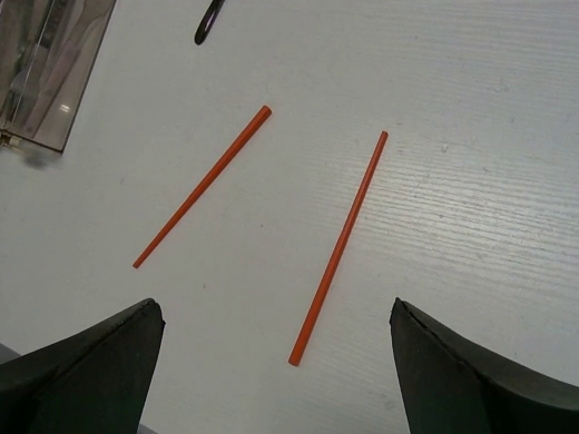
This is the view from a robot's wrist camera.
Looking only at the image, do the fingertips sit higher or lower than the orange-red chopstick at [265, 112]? lower
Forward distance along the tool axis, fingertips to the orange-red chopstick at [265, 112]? 24.5 centimetres
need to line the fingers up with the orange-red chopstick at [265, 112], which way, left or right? left
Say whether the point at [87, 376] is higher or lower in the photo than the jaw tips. lower
